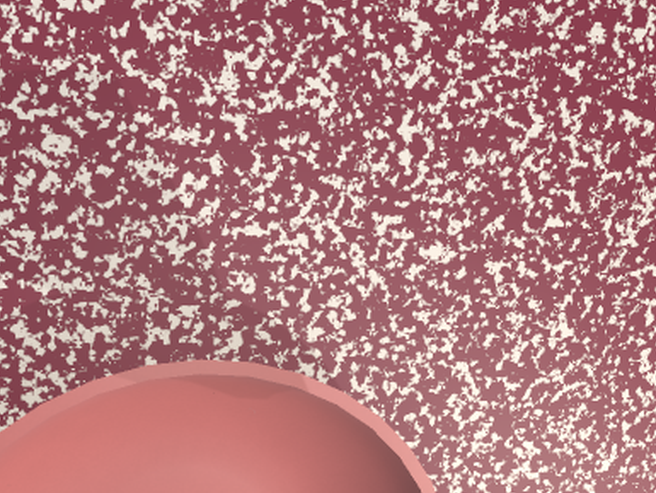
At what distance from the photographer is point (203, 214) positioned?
148mm

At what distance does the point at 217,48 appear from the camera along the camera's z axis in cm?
14.2

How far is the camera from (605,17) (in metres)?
0.169

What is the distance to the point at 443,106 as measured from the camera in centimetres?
16.1

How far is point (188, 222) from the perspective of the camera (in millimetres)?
147

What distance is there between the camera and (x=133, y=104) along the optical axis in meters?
0.139

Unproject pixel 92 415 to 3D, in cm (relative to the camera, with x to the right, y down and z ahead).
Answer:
(-5.1, 3.6, 13.4)

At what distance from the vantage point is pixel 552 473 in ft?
0.628

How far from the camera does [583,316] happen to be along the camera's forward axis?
0.184 m

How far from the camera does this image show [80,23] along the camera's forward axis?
0.435ft

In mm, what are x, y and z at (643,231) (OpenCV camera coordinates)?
(81, -4, 184)
